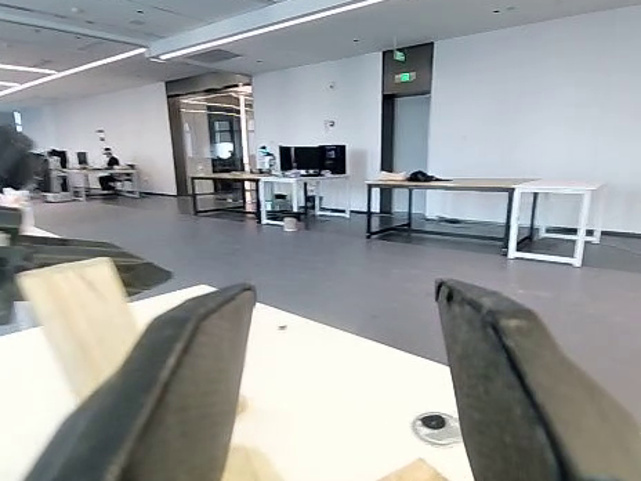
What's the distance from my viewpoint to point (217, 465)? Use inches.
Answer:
Somewhere near 3.1 in.
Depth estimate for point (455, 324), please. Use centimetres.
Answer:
That's 8.7 cm.
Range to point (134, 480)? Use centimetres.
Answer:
Point (134, 480) sits about 5.7 cm away.
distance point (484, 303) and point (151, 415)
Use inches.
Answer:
Roughly 2.3 in in a straight line.
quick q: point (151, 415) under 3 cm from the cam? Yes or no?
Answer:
no
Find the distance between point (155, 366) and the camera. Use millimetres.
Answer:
Estimated at 67 mm.
